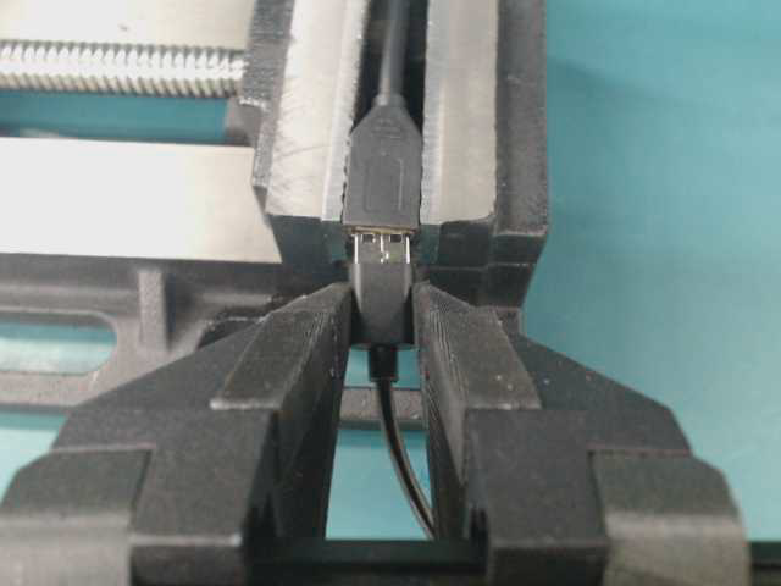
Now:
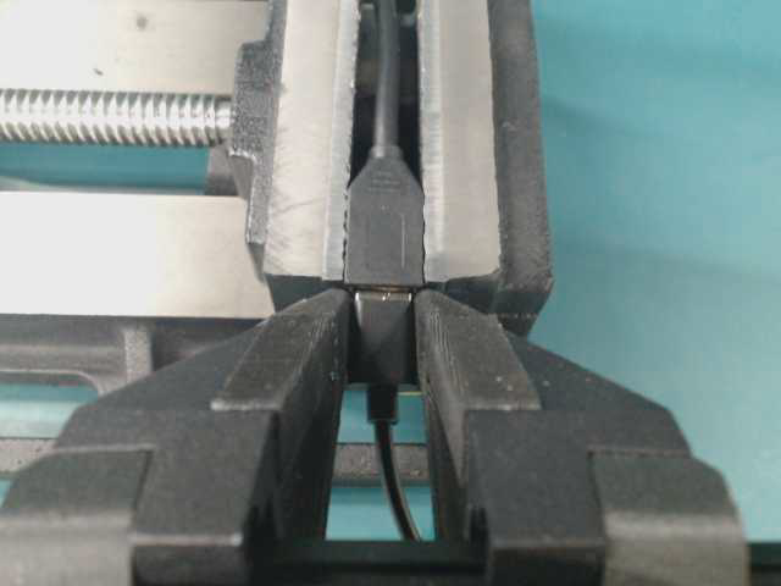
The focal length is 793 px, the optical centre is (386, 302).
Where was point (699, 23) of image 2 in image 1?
out of view
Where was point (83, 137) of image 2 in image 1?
[104, 87]
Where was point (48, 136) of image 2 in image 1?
[72, 86]
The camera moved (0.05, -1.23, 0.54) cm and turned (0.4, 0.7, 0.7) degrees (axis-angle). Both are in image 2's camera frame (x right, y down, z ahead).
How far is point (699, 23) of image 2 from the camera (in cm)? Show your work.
Same point in image 1: out of view, so can't triangulate
Depth by eye ≈ 26.5 cm
